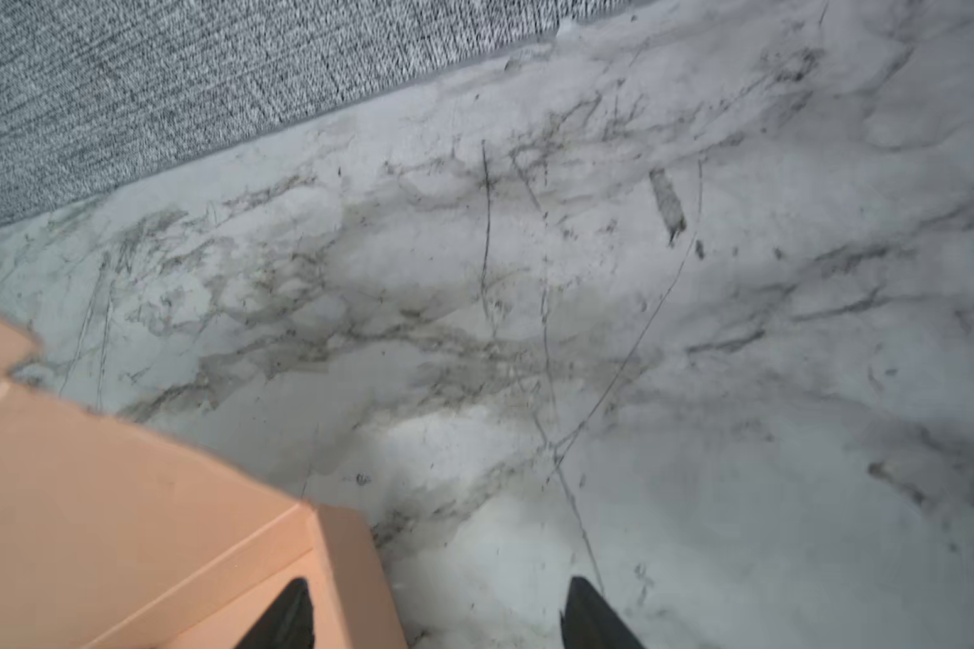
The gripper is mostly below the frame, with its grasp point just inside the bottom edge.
Q: how far is the cardboard near column 54, row 535 away from the gripper tips
Answer in centimeters. A rough figure will do.
A: 13
